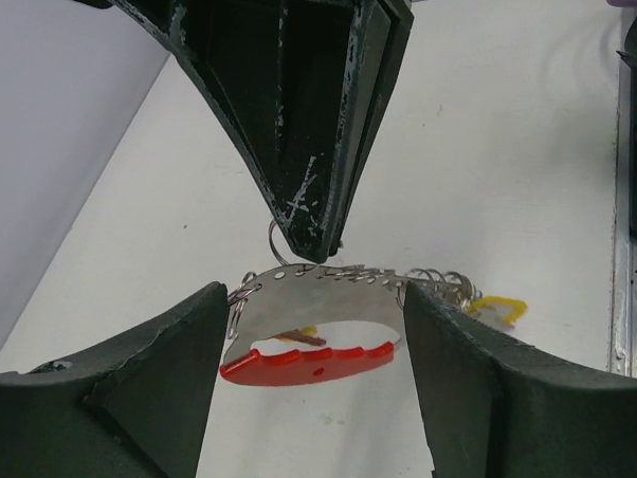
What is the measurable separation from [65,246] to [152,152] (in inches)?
7.76

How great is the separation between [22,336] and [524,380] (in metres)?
0.685

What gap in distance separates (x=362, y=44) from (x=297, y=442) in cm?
34.3

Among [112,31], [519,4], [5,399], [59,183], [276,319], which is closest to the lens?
[5,399]

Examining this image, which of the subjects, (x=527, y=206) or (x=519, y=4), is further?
(x=519, y=4)

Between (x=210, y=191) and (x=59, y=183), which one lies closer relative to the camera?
(x=210, y=191)

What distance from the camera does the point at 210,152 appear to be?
1.959 feet

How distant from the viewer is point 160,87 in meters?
0.741

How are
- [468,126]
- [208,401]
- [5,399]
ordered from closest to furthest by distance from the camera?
1. [5,399]
2. [208,401]
3. [468,126]

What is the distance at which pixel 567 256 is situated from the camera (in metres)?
0.346

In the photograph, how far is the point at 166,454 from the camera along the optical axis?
9.0cm

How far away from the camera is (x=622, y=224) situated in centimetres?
34.2

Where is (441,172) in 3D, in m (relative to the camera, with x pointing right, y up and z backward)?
(0.128, 0.069, -0.431)

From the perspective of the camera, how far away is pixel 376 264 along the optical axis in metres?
0.411

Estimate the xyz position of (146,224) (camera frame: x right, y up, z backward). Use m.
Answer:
(-0.241, 0.020, -0.578)

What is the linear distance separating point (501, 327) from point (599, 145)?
19.7cm

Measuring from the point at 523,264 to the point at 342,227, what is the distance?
272 millimetres

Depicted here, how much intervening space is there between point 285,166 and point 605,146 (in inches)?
14.59

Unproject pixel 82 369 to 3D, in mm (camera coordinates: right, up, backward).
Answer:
(-41, -22, -70)

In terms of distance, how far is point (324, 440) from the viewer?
35.2 cm

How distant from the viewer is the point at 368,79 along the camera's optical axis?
11.8 cm

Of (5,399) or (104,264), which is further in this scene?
(104,264)

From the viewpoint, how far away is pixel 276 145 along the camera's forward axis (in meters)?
0.133
